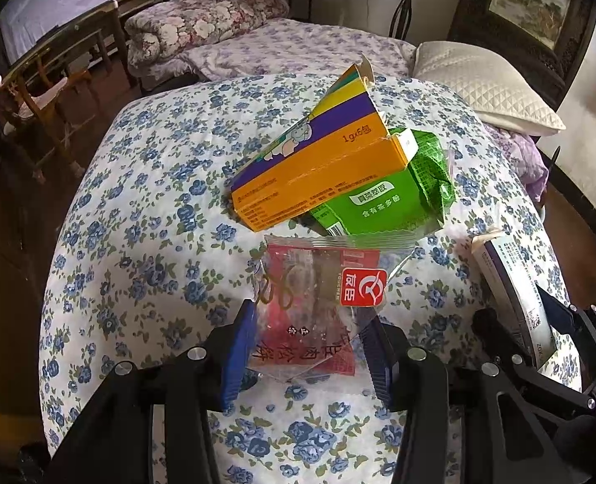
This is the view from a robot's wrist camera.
Q1. Find the white pillow and give the pixel.
A1. (x=481, y=87)

Q2. What's the distance between the point at (x=303, y=267) and the point at (x=302, y=161)? A rough figure will do.
A2. 59 mm

Q3. From where this photo was taken, how far away is the green packet? A rough figure will do.
A3. 133 mm

Q4. How far away does the point at (x=105, y=183) sit from the point where this was shot? A rough figure will do.
A4. 194 mm

